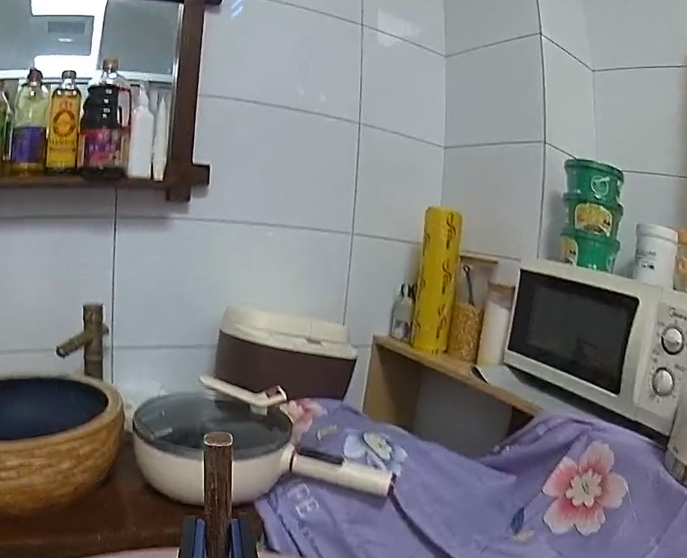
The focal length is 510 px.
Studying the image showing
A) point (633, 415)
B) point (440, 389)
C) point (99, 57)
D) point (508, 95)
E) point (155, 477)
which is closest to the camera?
point (155, 477)

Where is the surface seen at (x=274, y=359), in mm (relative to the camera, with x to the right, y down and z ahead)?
(-134, 158, 974)

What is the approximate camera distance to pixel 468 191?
1.374 metres

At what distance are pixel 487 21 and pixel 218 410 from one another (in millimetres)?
1259

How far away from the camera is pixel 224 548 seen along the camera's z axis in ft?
0.349

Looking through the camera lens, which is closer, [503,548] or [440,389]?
[503,548]

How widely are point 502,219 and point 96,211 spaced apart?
97.2 centimetres

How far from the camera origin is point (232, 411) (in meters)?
0.875

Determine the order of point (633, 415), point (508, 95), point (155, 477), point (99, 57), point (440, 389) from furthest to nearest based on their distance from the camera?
1. point (440, 389)
2. point (508, 95)
3. point (99, 57)
4. point (633, 415)
5. point (155, 477)

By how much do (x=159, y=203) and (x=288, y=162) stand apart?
0.328 metres

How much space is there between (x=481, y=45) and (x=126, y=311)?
3.924 ft

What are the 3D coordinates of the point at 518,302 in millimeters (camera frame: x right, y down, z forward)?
(397, 34, 1092)

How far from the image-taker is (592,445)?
2.550 ft

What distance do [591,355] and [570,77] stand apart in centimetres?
74.8

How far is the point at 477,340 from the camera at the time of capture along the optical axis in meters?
1.211

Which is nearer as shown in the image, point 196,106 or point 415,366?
point 196,106

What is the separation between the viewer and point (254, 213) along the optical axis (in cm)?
118.4

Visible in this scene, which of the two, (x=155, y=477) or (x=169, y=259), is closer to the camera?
(x=155, y=477)

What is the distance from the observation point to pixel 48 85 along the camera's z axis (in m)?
0.868

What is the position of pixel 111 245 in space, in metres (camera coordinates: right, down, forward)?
(-0.495, -0.089, 1.017)

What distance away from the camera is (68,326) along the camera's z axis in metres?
0.981

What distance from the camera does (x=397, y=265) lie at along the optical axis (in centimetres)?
141.5

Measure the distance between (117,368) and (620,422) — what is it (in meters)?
1.079
